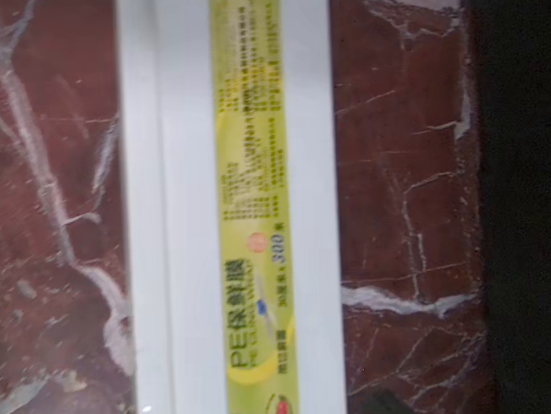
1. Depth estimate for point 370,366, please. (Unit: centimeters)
27.0 cm
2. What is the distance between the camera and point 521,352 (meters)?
0.270 m
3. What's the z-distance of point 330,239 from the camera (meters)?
0.217 m
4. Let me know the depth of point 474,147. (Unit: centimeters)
28.0 cm
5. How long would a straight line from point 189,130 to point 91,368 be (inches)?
4.6 in
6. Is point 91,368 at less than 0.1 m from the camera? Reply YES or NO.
NO
